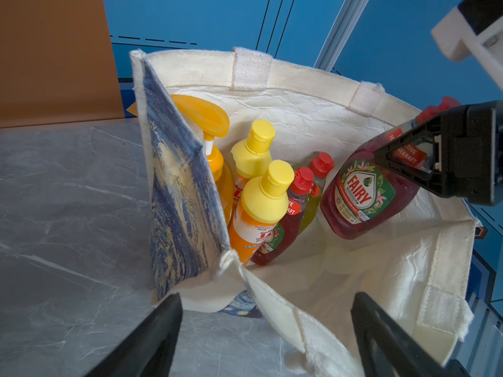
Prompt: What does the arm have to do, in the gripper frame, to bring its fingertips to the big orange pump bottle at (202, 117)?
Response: 0.054 m left, then 0.057 m up, then 0.111 m forward

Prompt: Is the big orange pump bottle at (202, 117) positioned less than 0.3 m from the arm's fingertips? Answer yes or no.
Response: Yes

